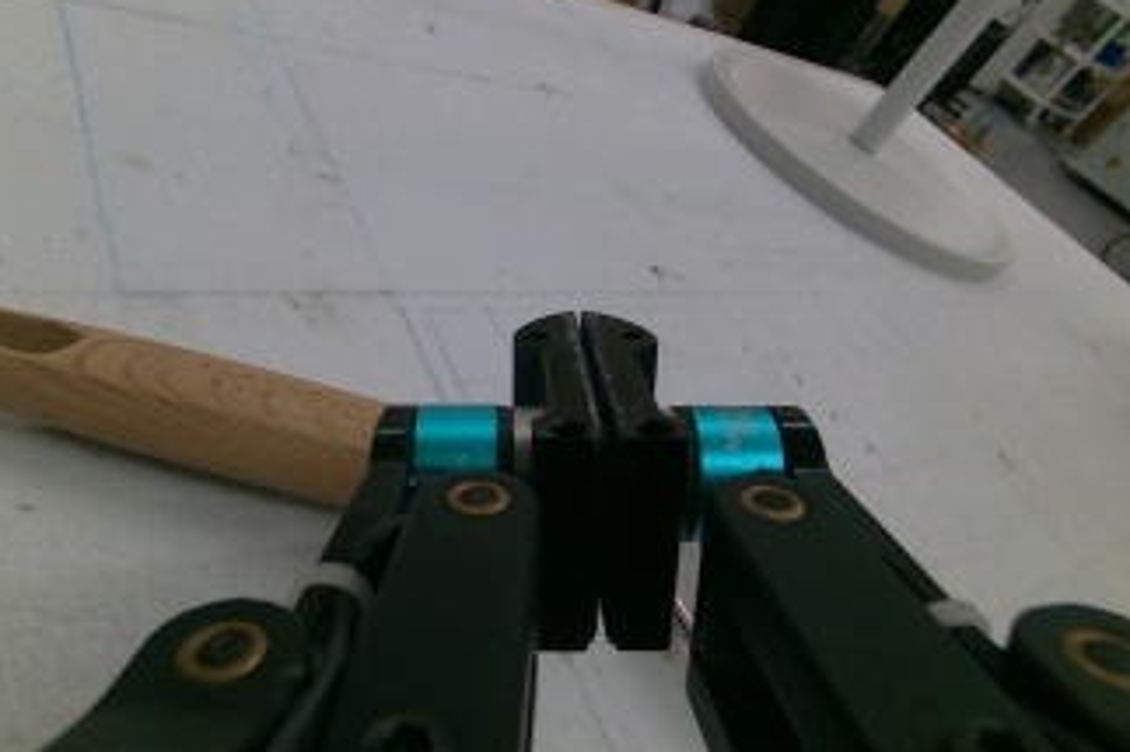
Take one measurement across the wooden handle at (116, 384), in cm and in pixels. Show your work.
True span ≈ 1.8 cm
Edges: (102, 439), (130, 338)
Span in pixels = √((130 - 102)² + (439 - 338)²) = 105 px
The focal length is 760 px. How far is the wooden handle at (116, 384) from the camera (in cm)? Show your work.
Depth = focal length · true span / span in pixels = 760 · 1.8 / 105 = 13.0 cm
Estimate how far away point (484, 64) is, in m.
0.325
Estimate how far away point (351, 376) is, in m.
0.171
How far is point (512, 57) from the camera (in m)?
0.346
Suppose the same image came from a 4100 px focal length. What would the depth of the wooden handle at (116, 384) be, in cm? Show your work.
Depth = focal length · true span / span in pixels = 4100 · 1.8 / 105 = 70.3 cm
